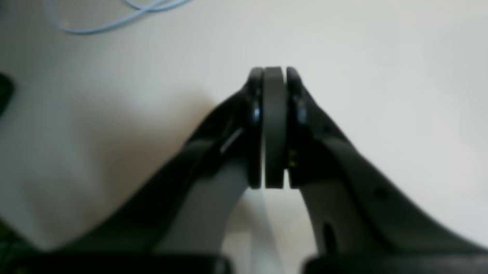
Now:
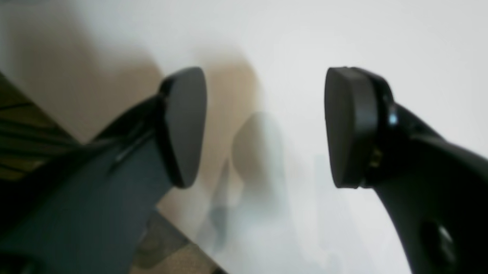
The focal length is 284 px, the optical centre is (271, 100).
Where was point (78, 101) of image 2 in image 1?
[29, 206]
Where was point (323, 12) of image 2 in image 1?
[197, 81]
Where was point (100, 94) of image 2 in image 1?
[44, 196]
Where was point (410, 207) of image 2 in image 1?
on the gripper
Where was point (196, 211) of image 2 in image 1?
hidden
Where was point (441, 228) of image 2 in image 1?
on the gripper
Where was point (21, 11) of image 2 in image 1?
out of view
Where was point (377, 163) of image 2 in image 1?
on the gripper
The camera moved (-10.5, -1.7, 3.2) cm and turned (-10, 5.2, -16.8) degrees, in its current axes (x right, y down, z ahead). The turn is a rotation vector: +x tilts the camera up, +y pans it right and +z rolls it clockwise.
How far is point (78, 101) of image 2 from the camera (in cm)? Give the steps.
Match in image 1: (29, 206)
Lens distortion: small
Corrected for the turn = (29, 206) rotated by (10, -5.2, 16.8) degrees = (-26, 79)
Parallax in x = -26 - 78 = -104 px
Pixels from centre = -26 - 271 = -297 px
Depth = (focal length × move right - pixels from centre × move ahead) / parallax = (284 × (-10.5) - (-297) × 3.2) / (-104) = (-2982 - (-950.4)) / (-104) = -2031.6 / (-104) = 19.5 cm
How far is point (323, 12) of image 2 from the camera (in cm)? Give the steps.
Match in image 1: (197, 81)
Lens distortion: small
Corrected for the turn = (197, 81) rotated by (10, -5.2, 16.8) degrees = (183, 3)
Parallax in x = 183 - 323 = -140 px
Pixels from centre = 183 - 271 = -88 px
Depth = (focal length × move right - pixels from centre × move ahead) / parallax = (284 × (-10.5) - (-88) × 3.2) / (-140) = (-2982 - (-281.6)) / (-140) = -2700.4 / (-140) = 19.3 cm
